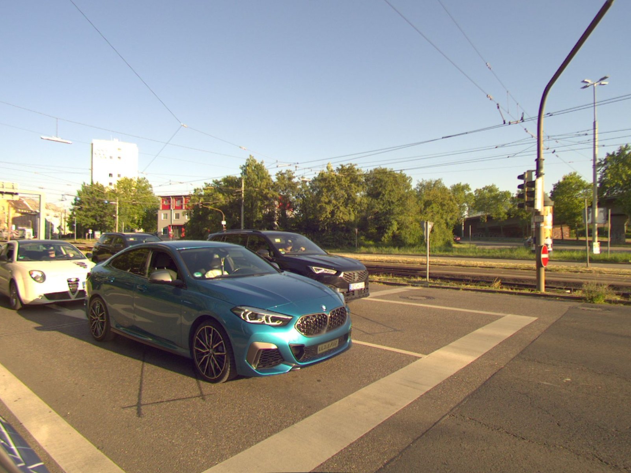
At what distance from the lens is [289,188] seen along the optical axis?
6387cm

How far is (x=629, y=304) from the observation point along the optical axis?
9083mm

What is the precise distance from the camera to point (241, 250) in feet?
19.3

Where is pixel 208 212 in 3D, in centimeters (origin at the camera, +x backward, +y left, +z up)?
(-6725, 1821, 397)

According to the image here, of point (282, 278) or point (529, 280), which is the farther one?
point (529, 280)

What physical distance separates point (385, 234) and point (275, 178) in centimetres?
1971

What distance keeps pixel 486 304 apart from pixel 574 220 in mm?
82475

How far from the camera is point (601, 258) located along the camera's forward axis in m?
26.9

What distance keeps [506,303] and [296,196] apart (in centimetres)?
5795

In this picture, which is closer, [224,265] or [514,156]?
[224,265]

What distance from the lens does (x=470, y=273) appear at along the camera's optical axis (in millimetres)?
17529

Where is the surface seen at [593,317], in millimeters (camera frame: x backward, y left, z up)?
(-7321, -5168, -1467)

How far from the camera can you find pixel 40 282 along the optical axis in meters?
7.94

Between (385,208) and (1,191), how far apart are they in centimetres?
4210

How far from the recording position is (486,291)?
1118 centimetres

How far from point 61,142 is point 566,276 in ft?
94.4

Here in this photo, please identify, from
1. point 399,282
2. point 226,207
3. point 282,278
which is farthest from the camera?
point 226,207

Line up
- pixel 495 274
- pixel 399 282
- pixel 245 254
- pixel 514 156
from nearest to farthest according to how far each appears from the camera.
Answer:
pixel 245 254
pixel 399 282
pixel 495 274
pixel 514 156

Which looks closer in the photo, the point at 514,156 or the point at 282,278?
the point at 282,278

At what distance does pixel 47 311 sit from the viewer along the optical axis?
26.2 ft

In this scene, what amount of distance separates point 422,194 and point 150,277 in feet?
236

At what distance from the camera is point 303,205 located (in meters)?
62.3

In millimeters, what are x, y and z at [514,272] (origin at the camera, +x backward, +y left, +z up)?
(-19008, -9612, -1663)
